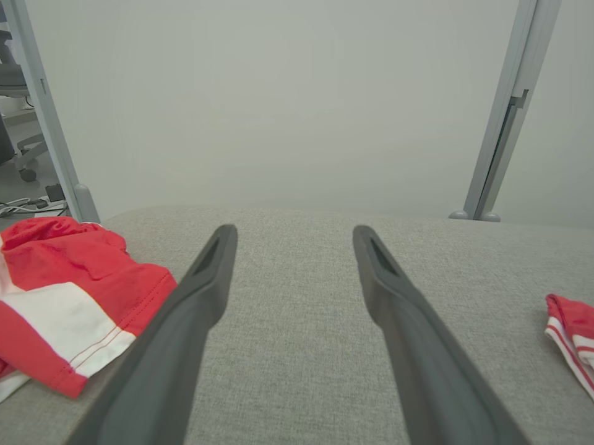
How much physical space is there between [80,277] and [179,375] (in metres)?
0.241

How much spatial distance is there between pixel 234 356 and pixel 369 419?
96 mm

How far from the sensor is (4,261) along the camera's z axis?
0.284 meters

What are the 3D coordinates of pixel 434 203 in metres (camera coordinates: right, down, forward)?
(0.313, -0.042, 0.676)

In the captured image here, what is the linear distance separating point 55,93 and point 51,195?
26.44 inches

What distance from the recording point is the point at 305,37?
557 millimetres

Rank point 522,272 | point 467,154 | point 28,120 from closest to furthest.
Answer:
point 522,272 → point 467,154 → point 28,120

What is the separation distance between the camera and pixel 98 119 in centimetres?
71.2

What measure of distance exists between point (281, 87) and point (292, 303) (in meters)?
0.494

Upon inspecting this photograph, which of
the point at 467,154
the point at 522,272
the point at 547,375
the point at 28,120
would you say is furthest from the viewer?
the point at 28,120

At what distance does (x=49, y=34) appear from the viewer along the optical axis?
24.77 inches

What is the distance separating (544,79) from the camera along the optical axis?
0.525 meters

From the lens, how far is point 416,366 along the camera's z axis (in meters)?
0.060

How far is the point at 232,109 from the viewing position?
25.50 inches

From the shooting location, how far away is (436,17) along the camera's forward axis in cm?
50.7

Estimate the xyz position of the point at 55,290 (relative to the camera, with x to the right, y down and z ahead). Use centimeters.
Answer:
(-17.7, 5.0, 22.2)

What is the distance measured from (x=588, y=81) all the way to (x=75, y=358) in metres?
0.821

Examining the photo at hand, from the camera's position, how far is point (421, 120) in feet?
1.951

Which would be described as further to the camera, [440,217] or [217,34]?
[440,217]

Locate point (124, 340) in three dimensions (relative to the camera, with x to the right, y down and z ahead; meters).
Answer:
(-0.124, 0.085, 0.221)

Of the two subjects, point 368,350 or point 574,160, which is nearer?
point 368,350

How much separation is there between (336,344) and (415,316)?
164 mm

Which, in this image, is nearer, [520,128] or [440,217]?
[520,128]
